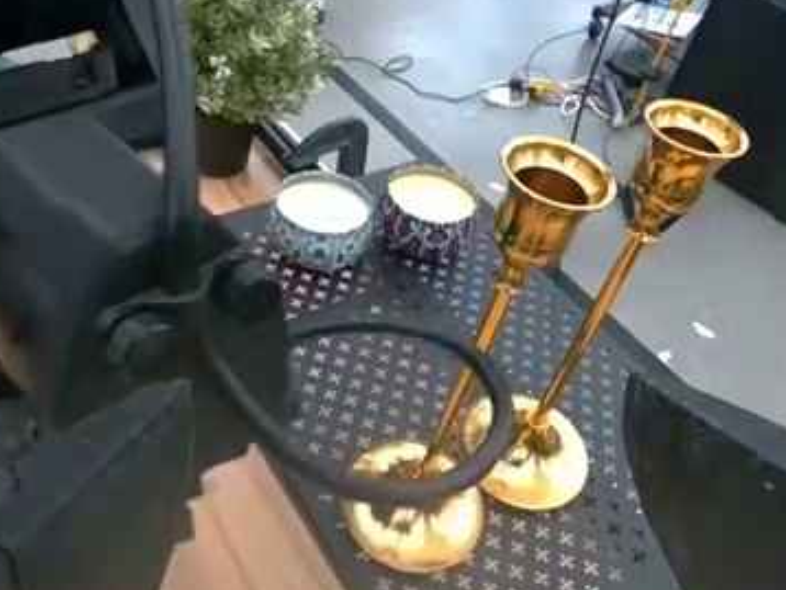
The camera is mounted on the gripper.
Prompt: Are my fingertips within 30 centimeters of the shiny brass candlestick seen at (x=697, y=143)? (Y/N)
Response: Y

